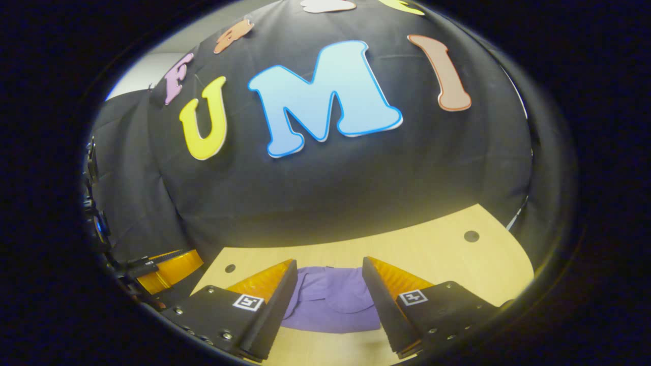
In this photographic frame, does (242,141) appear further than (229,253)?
No

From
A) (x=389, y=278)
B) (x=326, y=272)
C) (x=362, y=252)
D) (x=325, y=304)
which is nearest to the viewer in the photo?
(x=389, y=278)

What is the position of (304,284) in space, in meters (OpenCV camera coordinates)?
(-0.059, 0.298, 0.367)

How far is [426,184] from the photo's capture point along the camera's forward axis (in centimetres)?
42.3

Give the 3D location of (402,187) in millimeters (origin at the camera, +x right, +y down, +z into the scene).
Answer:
(219, 2, 438)

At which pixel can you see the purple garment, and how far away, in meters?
(333, 300), 0.286 meters

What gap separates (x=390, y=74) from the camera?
0.980 ft

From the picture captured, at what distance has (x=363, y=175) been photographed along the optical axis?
43.3 cm

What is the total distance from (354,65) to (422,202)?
488 mm

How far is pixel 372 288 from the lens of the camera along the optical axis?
0.333 feet

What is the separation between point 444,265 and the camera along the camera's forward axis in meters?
0.287

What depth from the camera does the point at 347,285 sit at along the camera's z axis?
32.3 cm

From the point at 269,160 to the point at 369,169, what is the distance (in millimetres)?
280

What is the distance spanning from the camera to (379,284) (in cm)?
9.0

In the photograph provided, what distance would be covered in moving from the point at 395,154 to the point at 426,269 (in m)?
0.350

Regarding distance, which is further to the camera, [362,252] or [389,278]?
[362,252]

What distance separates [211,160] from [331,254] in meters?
0.548

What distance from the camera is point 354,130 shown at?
1.237 feet
